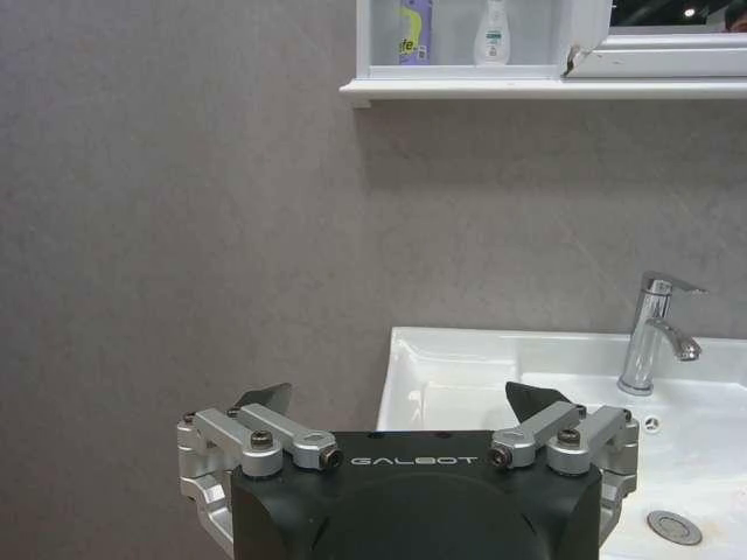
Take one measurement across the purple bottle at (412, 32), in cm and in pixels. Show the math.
Actual size ≈ 4.0 cm
Edge pixels: (402, 32), (431, 33)
Size in pixels = sqrt((431 - 402)^2 + (33 - 32)^2) = 29 px
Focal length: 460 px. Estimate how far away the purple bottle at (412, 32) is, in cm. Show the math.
Distance from the camera = focal length * actual size / size in pixels = 460 * 4.0 / 29 = 63.4 cm
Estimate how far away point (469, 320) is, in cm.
80.1
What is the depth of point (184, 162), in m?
0.78
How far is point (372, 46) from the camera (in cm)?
66.1
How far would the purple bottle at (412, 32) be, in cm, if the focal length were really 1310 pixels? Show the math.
Distance from the camera = focal length * actual size / size in pixels = 1310 * 4.0 / 29 = 180.7 cm
